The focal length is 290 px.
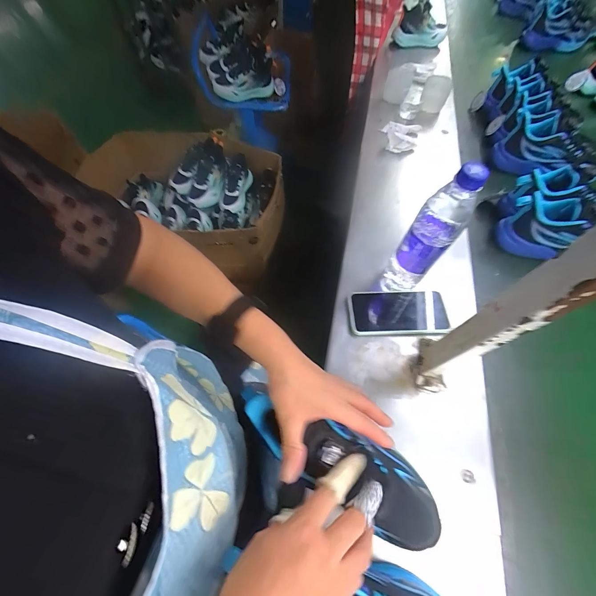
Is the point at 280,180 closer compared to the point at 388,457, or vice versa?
the point at 388,457

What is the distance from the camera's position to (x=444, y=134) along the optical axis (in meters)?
0.73

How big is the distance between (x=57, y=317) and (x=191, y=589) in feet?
0.71

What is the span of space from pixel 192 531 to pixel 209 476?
3.6 centimetres

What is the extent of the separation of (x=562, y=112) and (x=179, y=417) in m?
0.93

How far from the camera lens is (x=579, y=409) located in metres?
0.61

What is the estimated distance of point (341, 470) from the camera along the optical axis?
10.39 inches

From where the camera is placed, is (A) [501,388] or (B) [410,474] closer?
(B) [410,474]

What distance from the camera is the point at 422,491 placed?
1.048 feet

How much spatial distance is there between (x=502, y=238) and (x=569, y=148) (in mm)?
269

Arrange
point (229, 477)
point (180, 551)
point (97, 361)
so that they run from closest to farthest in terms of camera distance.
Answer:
point (97, 361) → point (180, 551) → point (229, 477)

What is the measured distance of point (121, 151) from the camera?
3.661 ft

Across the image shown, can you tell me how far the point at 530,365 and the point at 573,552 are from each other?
0.36m

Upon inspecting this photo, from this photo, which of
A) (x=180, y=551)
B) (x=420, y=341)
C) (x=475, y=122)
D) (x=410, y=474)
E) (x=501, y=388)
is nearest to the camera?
(x=180, y=551)

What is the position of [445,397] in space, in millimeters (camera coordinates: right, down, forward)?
(217, 147, 423)

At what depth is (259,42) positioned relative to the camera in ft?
3.36

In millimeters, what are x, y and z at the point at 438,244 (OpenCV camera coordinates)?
(192, -73, 392)

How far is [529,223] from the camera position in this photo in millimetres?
536

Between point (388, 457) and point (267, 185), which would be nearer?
point (388, 457)

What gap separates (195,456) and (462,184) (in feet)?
1.24

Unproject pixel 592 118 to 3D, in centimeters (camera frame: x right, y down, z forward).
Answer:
(93.9, -57.3, 91.6)

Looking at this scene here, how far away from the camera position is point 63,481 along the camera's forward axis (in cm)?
11.7

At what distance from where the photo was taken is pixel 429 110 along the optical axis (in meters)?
0.75
